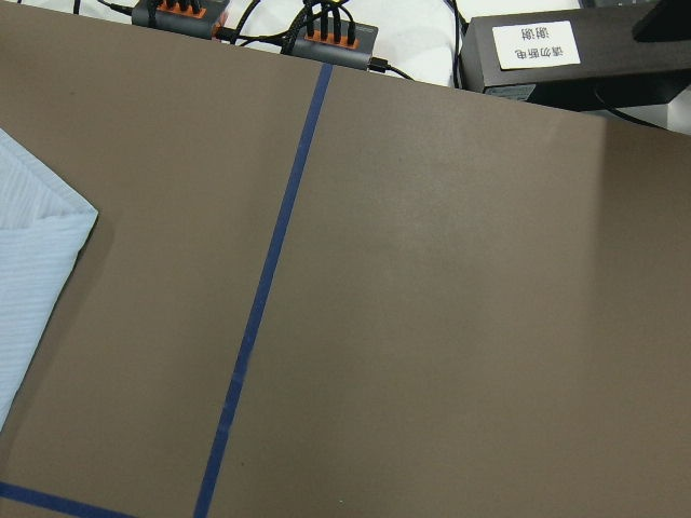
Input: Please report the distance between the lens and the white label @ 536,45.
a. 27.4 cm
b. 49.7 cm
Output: b.
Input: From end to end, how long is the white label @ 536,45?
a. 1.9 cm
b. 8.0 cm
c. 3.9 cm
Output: b.
